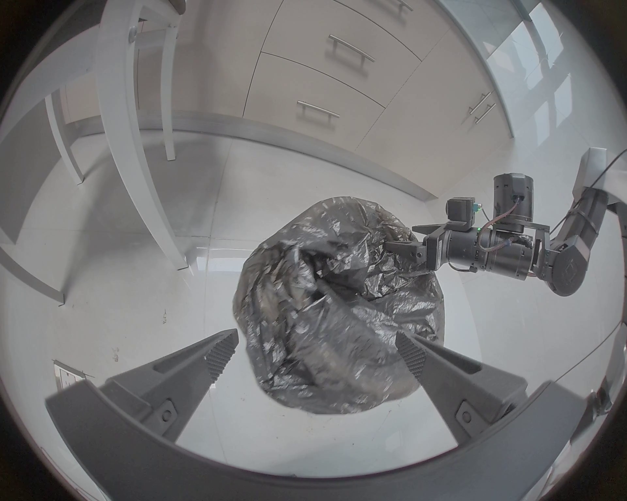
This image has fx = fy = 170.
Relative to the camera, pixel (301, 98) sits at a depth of 42.8 centimeters.
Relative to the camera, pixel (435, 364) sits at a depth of 5.5 centimeters.
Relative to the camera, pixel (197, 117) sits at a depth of 44.1 centimeters.
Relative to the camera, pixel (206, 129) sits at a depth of 49.4 centimeters.
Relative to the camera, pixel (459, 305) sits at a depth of 71.6 centimeters.
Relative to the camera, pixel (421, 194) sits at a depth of 103.1 centimeters.
